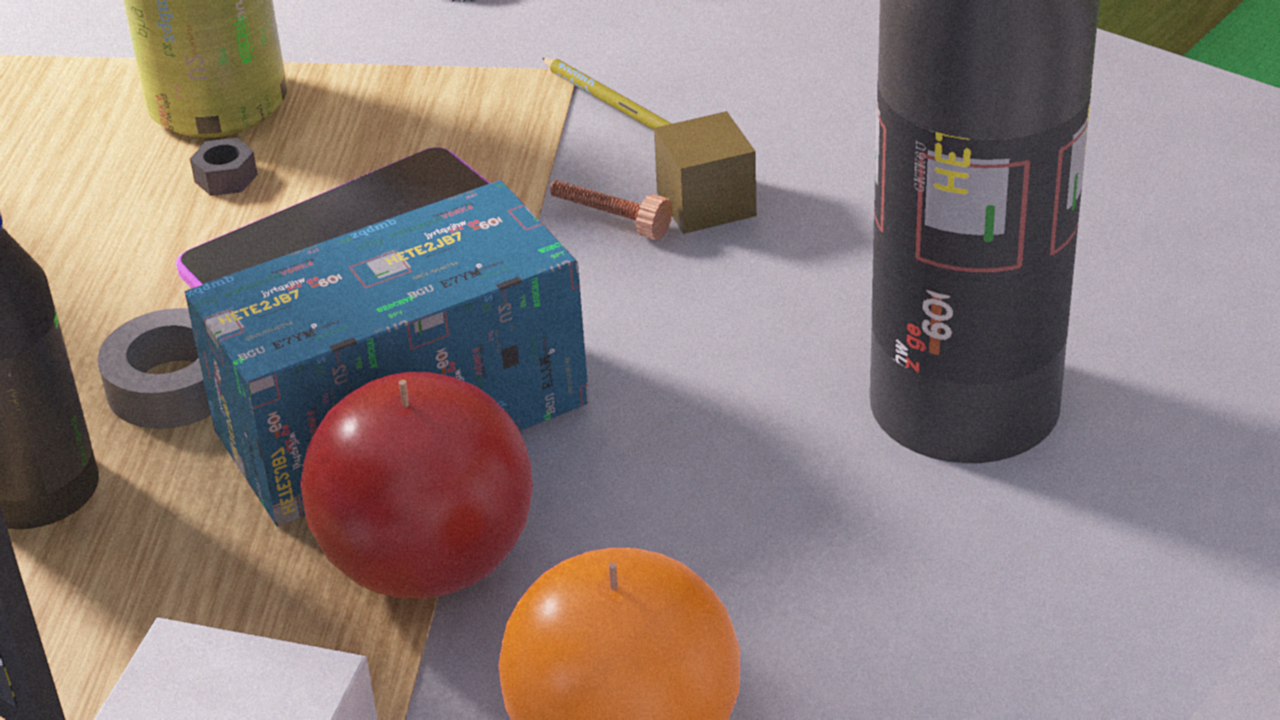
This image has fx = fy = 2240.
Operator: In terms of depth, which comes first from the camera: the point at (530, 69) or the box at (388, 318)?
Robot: the box at (388, 318)
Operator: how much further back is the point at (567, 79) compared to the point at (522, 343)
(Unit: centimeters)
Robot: approx. 22.2 cm
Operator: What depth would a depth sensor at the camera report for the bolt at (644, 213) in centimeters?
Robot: approx. 98.0 cm
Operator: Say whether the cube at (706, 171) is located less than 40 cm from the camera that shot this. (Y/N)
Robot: N
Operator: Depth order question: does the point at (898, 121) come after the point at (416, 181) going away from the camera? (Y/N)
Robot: N
